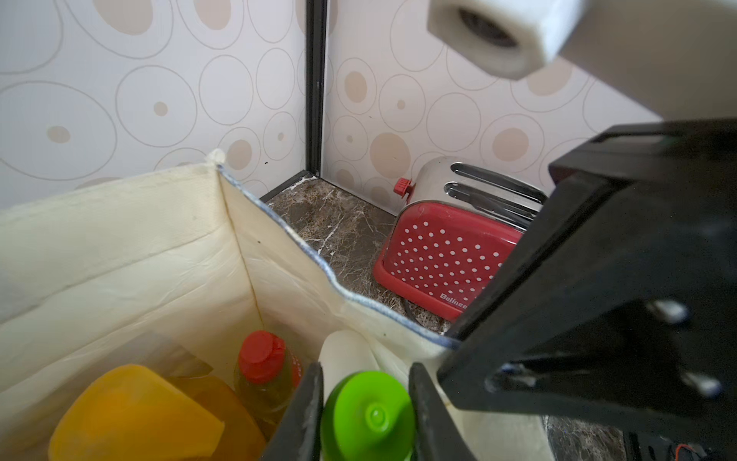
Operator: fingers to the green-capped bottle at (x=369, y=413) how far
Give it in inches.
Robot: Around 1.1 in, I'd say.
